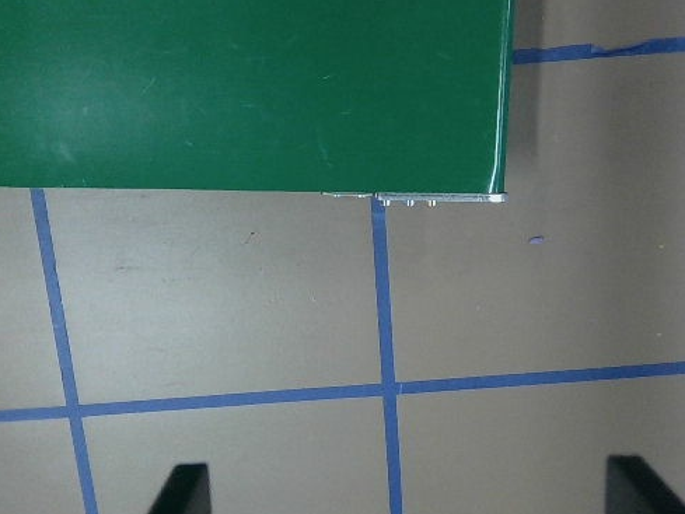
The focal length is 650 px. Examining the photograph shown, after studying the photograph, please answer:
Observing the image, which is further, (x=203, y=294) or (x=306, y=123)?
(x=203, y=294)

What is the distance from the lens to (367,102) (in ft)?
1.263

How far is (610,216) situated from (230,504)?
1.225ft

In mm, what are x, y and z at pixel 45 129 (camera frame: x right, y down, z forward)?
(-180, -77, 394)

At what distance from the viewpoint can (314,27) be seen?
0.376 metres

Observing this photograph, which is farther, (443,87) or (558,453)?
(558,453)

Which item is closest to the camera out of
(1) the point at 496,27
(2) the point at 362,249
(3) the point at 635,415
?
(1) the point at 496,27

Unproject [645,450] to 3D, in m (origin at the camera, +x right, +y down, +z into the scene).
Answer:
(0.241, 0.154, 0.517)

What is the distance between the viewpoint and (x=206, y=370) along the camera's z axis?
505 millimetres

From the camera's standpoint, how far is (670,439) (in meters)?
0.514

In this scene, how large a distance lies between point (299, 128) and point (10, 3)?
0.601 feet

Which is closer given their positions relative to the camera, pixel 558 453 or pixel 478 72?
pixel 478 72

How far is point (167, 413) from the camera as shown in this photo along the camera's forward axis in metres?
0.515

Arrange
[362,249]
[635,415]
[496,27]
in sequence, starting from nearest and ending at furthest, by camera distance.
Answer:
1. [496,27]
2. [362,249]
3. [635,415]

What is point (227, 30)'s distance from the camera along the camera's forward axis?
1.242ft

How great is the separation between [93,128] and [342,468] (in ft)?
1.043

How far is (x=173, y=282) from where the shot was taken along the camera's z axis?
1.597 ft

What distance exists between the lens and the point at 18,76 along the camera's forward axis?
0.387 metres

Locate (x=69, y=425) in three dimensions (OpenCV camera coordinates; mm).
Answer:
(-214, 131, 519)

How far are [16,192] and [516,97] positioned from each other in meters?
0.364

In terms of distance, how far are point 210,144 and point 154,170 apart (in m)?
0.038

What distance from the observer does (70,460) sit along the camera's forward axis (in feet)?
1.728

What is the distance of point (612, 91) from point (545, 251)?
12.3 centimetres
